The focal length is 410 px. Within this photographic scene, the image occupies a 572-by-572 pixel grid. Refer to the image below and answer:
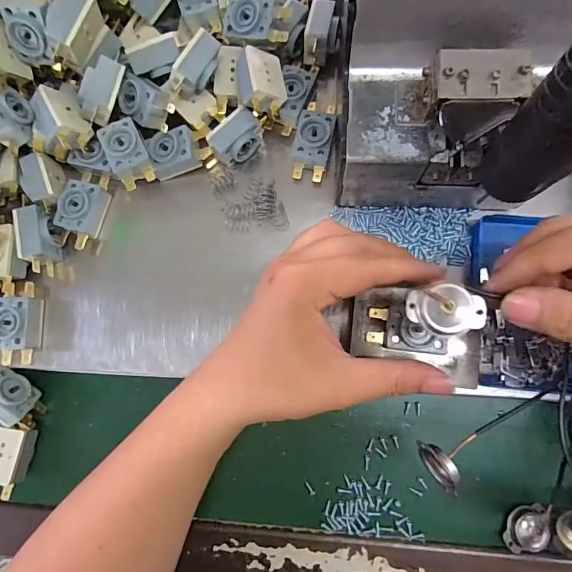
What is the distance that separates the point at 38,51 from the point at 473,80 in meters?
0.275

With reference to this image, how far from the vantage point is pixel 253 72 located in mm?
273

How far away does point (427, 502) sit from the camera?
285 mm

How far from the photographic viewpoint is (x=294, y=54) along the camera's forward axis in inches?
12.26

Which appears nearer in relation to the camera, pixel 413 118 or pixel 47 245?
pixel 413 118

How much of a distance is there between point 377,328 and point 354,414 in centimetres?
8.0

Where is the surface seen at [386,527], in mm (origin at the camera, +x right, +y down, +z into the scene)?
(70, 168, 286)

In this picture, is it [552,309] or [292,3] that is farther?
[292,3]

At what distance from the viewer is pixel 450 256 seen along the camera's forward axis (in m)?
0.287

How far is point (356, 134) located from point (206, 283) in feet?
0.476

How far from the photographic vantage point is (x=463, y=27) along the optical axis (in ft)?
0.674

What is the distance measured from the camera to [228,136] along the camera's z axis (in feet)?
0.946

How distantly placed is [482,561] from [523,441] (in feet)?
0.278

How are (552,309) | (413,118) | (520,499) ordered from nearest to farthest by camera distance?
1. (552,309)
2. (413,118)
3. (520,499)

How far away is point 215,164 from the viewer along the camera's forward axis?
1.012 ft

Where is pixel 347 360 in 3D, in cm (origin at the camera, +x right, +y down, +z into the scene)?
(3.2, 3.9, 21.7)

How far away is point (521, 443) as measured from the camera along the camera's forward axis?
28.9 cm

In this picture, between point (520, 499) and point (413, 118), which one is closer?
point (413, 118)

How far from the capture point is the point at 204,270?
29.9 cm

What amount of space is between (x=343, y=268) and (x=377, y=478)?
17.0 centimetres

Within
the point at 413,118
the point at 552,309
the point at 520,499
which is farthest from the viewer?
the point at 520,499

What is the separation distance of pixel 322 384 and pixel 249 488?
0.441 ft

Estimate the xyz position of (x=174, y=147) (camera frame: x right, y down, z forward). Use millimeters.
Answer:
(-80, -99, 293)
